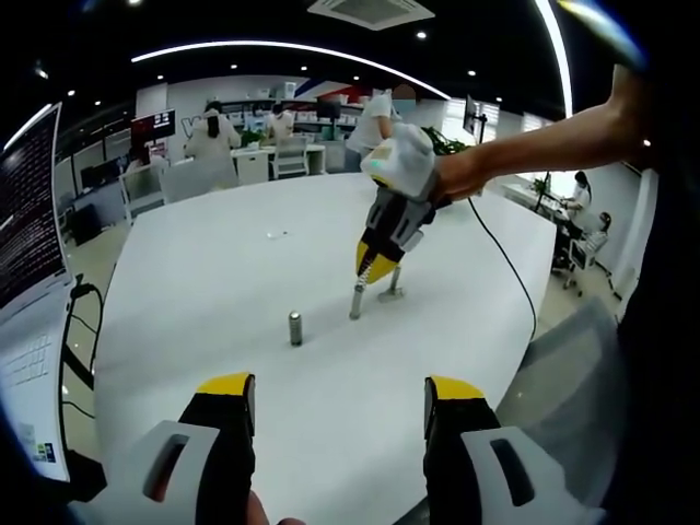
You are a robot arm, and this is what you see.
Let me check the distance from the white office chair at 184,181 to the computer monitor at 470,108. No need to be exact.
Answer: Somewhere around 235 cm.
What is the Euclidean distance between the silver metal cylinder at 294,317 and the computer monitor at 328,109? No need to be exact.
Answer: Just about 449 cm.
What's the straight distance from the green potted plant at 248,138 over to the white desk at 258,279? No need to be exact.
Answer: ~360 cm
